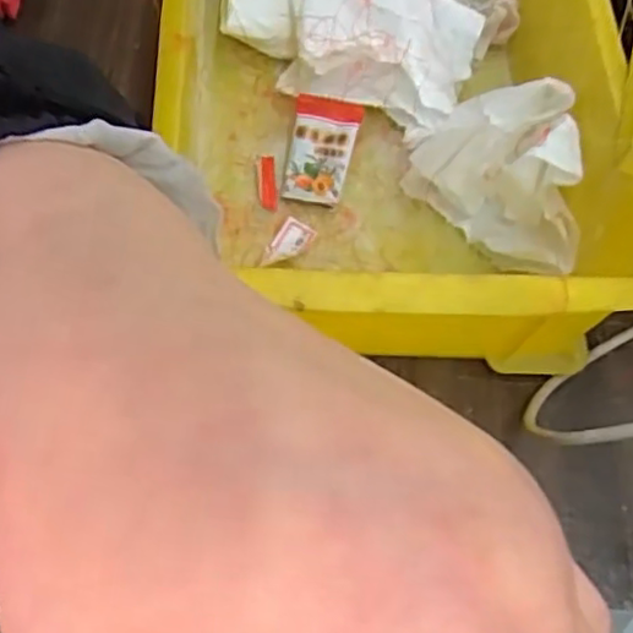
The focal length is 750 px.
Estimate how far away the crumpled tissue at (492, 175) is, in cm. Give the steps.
Endpoints: (543, 77), (543, 272)
Physical size ≈ 8.3 cm
Apparent size = 272 − 77 = 195 px
Distance from the camera = focal length × physical size / apparent size = 750 × 8.3 / 195 = 31.9 cm
